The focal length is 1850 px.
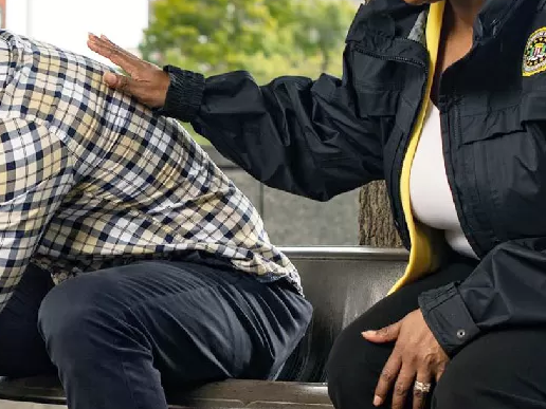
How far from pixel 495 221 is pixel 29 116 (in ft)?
3.35

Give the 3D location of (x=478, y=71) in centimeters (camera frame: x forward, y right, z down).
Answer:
(363, 40, -26)

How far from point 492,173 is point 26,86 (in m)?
1.05

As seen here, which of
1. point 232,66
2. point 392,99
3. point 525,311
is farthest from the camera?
point 232,66

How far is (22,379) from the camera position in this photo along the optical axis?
4.17 m

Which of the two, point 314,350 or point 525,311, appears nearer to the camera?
point 525,311

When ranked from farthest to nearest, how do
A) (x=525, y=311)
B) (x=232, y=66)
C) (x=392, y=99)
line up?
(x=232, y=66)
(x=392, y=99)
(x=525, y=311)

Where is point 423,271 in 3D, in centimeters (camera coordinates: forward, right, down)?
(390, 31, 14)

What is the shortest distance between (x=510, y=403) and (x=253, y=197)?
8.63 metres

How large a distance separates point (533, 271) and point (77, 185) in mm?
1144

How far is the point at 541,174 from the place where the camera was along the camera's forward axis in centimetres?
355

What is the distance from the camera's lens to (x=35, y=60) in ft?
13.4

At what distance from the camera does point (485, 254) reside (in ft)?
12.3

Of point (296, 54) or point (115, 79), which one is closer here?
point (115, 79)

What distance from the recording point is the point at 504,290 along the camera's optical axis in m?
3.40

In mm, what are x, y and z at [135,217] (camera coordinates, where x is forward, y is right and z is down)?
(4170, -309, 28)

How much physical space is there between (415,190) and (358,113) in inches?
16.2

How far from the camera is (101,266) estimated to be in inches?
165

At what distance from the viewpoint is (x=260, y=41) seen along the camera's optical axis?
190 feet

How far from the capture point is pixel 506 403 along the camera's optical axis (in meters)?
3.31

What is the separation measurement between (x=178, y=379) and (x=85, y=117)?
24.1 inches

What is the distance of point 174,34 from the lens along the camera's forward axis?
187 feet

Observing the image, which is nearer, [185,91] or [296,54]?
[185,91]
